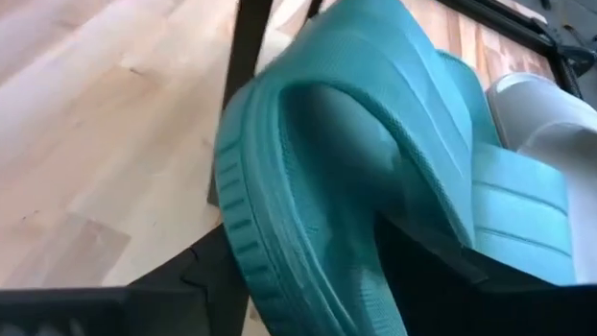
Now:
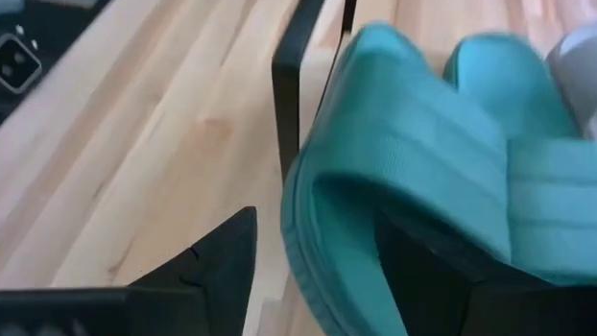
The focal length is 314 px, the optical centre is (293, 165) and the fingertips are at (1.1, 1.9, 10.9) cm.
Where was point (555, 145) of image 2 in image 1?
[503, 153]
